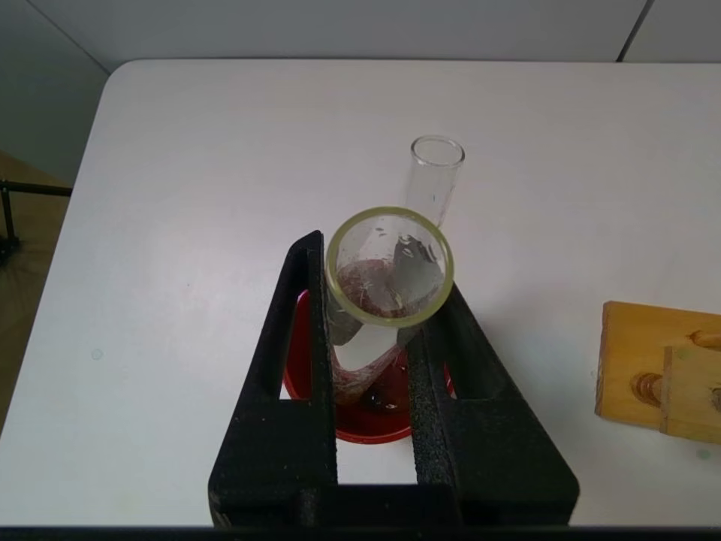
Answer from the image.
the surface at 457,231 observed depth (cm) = 31.9
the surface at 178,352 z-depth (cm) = 33.2
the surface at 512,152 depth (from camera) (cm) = 32.5
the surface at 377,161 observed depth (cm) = 34.1
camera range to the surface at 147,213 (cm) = 36.4
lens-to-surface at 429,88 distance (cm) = 34.7
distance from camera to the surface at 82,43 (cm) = 38.6
